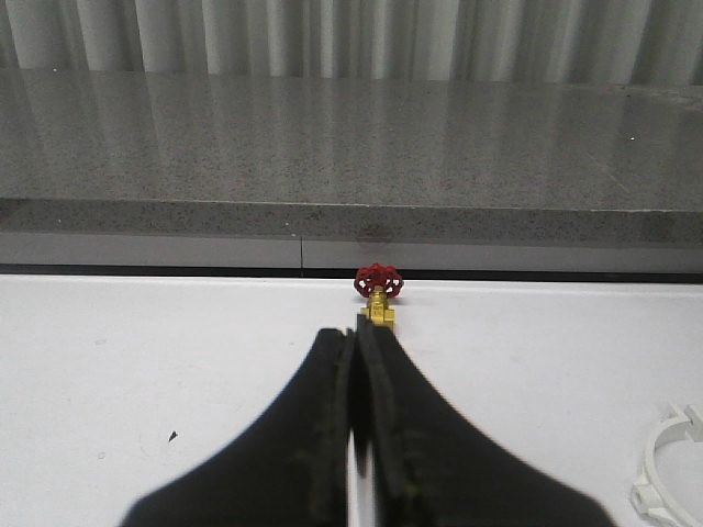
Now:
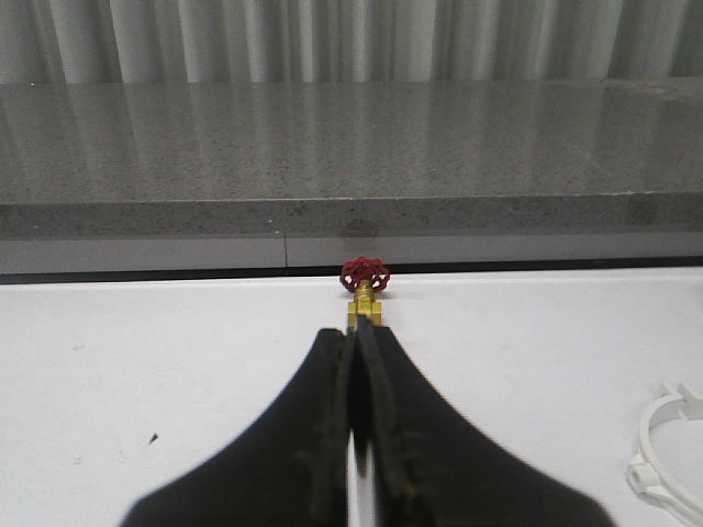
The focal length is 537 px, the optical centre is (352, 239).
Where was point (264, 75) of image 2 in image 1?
[283, 68]
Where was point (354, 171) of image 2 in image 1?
[371, 176]
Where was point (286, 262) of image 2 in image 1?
[301, 264]
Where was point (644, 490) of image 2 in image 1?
[646, 511]
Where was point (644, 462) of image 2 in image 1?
[647, 483]
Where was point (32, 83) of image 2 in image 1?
[55, 69]
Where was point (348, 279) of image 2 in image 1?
[362, 284]
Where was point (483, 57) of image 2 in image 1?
[504, 58]
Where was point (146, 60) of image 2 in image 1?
[167, 50]
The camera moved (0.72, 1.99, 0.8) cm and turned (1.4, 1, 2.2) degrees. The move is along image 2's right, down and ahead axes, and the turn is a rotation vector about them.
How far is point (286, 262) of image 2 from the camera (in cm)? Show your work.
Same point in image 1: (301, 264)
Lens distortion: small
With the camera's turn undone = (301, 264) rotated by (-1.4, -1, -2.2) degrees = (293, 279)
Parallax in y = 279 - 262 = 17 px
Pixels from centre = 279 - 239 = 40 px
Depth = (focal length · move down - pixels from centre · move ahead) / parallax = (537 · 1.99 - 40 · 0.8) / 17 = (1068.63 - 32) / 17 = 1036.63 / 17 = 61.0 cm
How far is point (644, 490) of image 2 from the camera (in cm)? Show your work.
Same point in image 1: (646, 511)
Lens distortion: small
With the camera's turn undone = (646, 511) rotated by (-1.4, -1, -2.2) degrees = (648, 514)
Parallax in y = 514 - 490 = 24 px
Pixels from centre = 514 - 239 = 275 px
Depth = (focal length · move down - pixels from centre · move ahead) / parallax = (537 · 1.99 - 275 · 0.8) / 24 = (1068.63 - 220) / 24 = 848.63 / 24 = 35.4 cm
